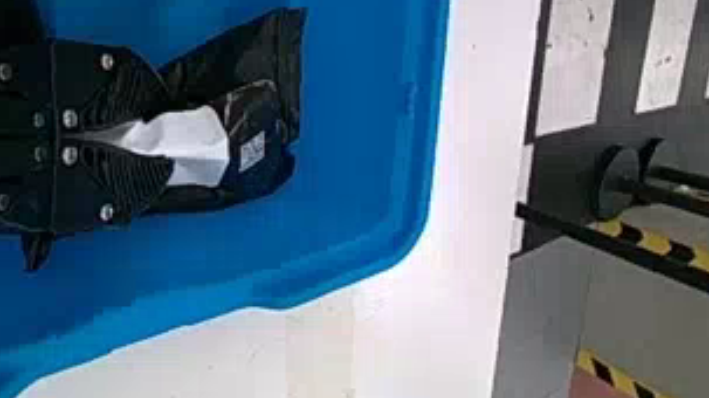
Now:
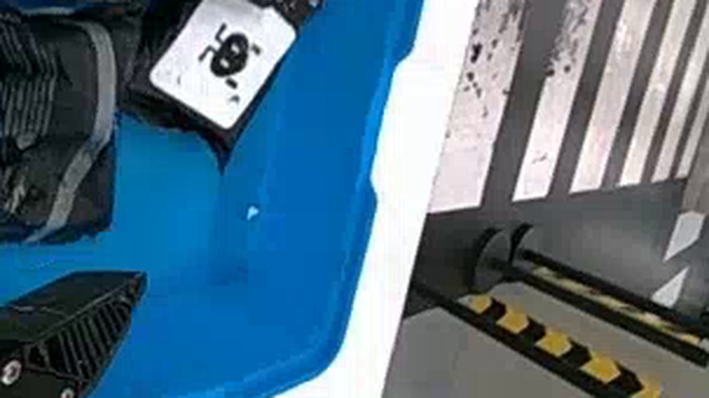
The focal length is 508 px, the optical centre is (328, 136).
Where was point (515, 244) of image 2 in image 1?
[645, 162]
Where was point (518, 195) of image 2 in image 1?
[641, 106]
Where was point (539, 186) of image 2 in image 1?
[667, 93]
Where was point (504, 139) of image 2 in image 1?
[617, 44]
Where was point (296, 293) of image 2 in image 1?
[352, 158]
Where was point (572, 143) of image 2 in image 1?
[703, 40]
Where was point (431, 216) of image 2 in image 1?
[538, 138]
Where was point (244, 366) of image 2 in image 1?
[282, 251]
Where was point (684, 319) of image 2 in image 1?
out of view
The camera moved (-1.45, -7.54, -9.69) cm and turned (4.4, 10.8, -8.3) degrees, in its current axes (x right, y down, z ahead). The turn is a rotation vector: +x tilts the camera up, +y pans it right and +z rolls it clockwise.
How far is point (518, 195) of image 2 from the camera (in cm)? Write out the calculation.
In image 1: (641, 106)
Lens distortion: small
With the camera's turn undone = (641, 106) rotated by (-4.4, -10.8, 8.3) degrees = (520, 181)
Disparity in y = 181 - 195 = -14 px
Pixels from centre = 181 - 136 = 45 px
Depth = (focal length * move down - pixels from centre * move ahead) / disparity = (508 * (-7.54) - 45 * (-9.69)) / (-14) = (-3830.32 - (-436.05)) / (-14) = -3394.27 / (-14) = 242.4 cm
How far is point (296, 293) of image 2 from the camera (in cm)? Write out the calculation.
In image 1: (352, 158)
Lens distortion: small
With the camera's turn undone = (352, 158) rotated by (-4.4, -10.8, 8.3) degrees = (250, 194)
Disparity in y = 194 - 293 = -99 px
Pixels from centre = 194 - 136 = 58 px
Depth = (focal length * move down - pixels from centre * move ahead) / disparity = (508 * (-7.54) - 58 * (-9.69)) / (-99) = (-3830.32 - (-562.02)) / (-99) = -3268.3 / (-99) = 33.0 cm
